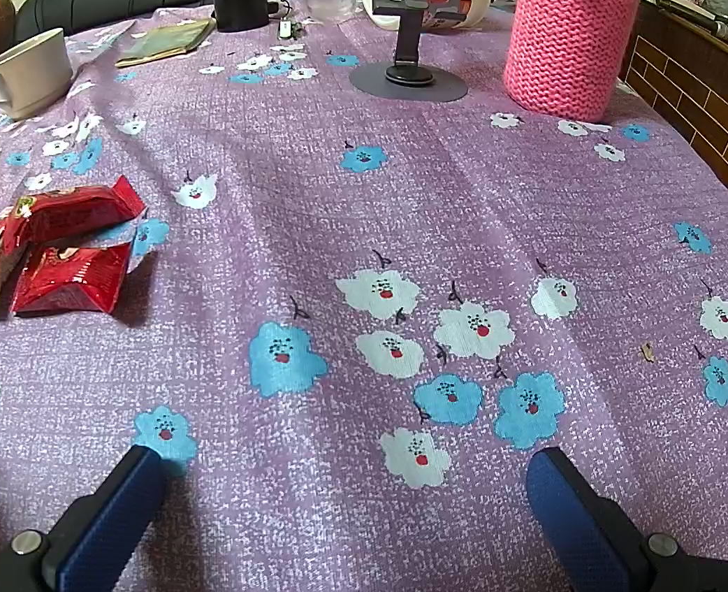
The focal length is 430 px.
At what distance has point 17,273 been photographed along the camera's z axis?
0.488 feet

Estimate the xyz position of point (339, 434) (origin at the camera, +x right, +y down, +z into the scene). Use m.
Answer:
(-0.006, 0.037, 0.113)

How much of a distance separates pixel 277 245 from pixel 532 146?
0.486ft

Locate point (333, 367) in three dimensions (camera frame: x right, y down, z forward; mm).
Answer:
(-9, 21, 126)

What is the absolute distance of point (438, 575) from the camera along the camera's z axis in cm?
8.9

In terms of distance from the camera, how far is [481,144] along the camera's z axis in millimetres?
210

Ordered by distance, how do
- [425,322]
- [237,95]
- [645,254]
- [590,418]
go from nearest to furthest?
[590,418], [425,322], [645,254], [237,95]

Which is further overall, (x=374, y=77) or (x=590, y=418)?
(x=374, y=77)

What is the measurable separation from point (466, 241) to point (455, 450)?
0.274ft

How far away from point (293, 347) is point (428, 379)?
42 millimetres

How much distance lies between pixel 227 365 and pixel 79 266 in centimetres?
6.7

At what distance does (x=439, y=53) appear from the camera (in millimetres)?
308

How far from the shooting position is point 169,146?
207 millimetres

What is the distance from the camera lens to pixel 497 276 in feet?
0.501

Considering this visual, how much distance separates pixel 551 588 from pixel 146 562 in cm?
10.7

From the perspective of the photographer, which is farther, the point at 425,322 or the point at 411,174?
the point at 411,174

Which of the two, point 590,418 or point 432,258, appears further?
point 432,258

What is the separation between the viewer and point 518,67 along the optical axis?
0.791ft

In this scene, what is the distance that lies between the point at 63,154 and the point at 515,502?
0.294 m

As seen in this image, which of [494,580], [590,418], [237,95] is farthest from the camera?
[237,95]

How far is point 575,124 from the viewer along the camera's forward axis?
23.2 cm

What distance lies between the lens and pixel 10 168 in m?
0.206

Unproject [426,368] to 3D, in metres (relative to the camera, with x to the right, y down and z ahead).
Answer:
(0.019, 0.022, 0.127)
